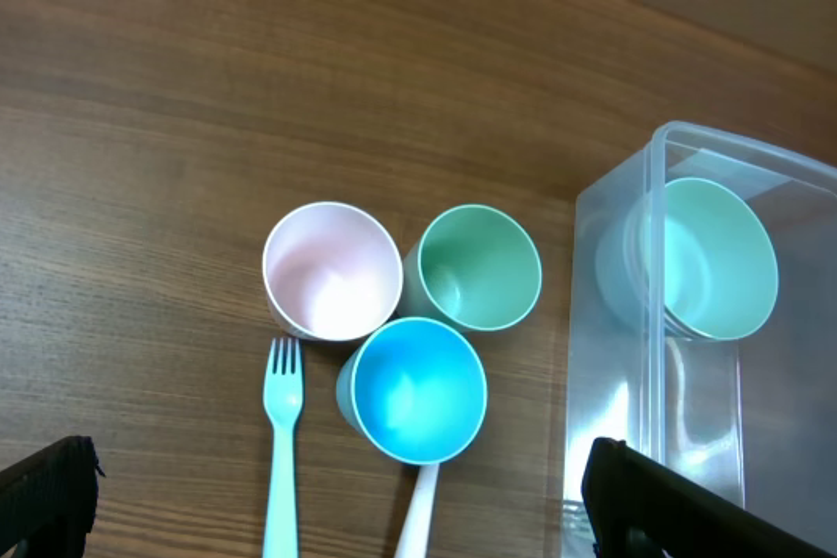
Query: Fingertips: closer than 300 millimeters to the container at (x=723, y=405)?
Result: no
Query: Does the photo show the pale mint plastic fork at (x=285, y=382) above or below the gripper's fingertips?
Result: above
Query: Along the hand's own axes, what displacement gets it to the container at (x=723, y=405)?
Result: right: 309 millimeters; down: 197 millimeters; forward: 253 millimeters
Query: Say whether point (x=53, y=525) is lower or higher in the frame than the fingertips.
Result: lower
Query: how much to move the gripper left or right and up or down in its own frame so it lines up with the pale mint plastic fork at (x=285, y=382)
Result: left: 38 millimeters; down: 130 millimeters
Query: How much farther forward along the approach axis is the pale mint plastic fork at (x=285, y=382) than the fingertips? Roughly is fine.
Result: 196 millimeters
